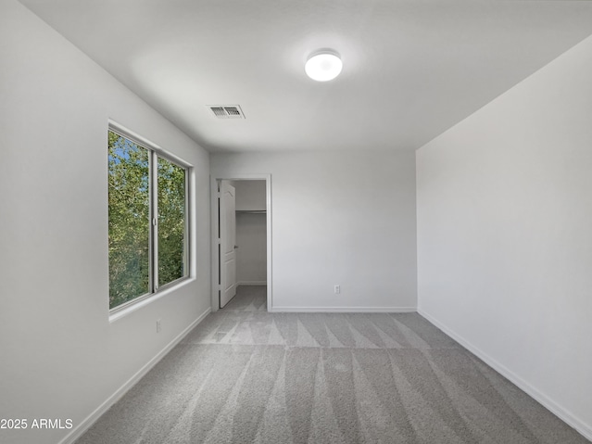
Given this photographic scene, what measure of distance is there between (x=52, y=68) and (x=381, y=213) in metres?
3.97

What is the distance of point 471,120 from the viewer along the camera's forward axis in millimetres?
2937

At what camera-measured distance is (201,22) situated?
1584 mm

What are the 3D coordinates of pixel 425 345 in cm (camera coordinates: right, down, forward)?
(147, 139, 311)

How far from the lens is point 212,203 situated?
4411mm

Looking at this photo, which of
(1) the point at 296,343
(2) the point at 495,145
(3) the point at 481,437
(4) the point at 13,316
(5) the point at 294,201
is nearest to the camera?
(4) the point at 13,316

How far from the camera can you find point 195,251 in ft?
12.4

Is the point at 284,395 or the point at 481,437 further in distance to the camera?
the point at 284,395

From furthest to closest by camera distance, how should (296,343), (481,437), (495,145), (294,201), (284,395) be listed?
(294,201) → (296,343) → (495,145) → (284,395) → (481,437)

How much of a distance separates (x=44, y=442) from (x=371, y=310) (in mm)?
3813

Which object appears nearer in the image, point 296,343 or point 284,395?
point 284,395

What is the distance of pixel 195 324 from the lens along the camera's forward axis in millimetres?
3679

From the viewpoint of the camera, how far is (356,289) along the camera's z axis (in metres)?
4.34

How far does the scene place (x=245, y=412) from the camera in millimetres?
1994

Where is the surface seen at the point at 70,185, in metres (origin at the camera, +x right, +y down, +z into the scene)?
(-1.43, -0.23, 1.74)

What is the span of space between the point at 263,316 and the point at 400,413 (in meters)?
2.49

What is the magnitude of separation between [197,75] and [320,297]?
3.41 metres

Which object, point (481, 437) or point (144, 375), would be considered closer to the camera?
point (481, 437)

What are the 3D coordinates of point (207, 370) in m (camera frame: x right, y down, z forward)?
(-0.83, 1.39, 2.57)

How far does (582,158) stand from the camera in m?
1.82

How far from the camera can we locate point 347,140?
3.79 meters

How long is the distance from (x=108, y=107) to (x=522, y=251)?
3.50 meters

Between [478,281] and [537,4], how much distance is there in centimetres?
232
